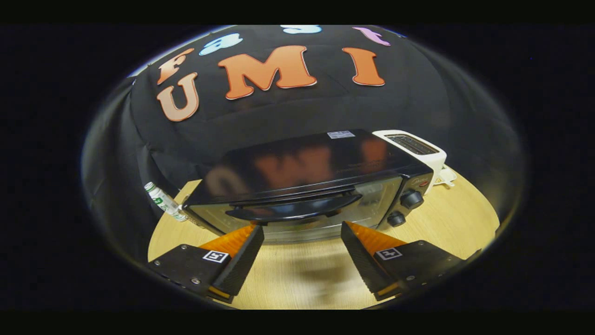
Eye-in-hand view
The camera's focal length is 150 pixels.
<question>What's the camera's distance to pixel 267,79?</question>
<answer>About 474 mm</answer>
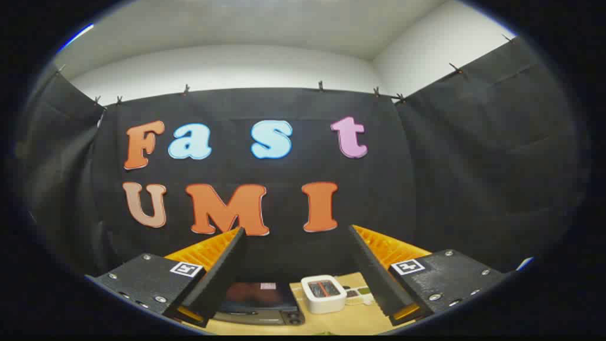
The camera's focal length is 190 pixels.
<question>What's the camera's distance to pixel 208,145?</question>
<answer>About 790 mm</answer>
